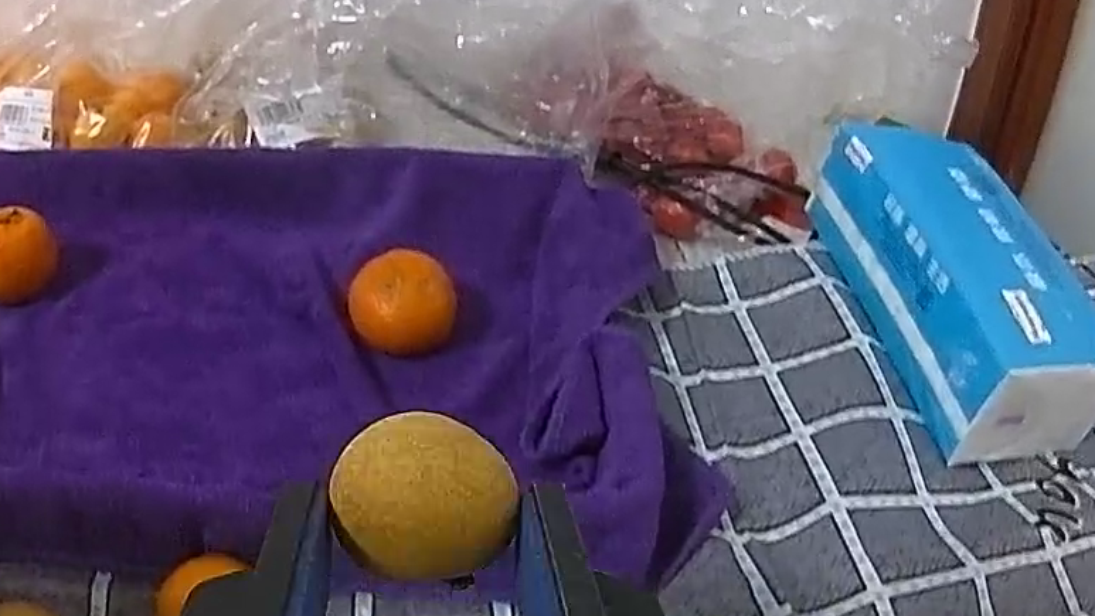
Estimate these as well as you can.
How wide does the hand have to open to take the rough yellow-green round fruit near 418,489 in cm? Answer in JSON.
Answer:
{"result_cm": 2.6}
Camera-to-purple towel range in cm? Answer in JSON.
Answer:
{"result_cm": 31.0}
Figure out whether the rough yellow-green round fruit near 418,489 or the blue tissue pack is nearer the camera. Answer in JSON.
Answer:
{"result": "rough yellow-green round fruit"}
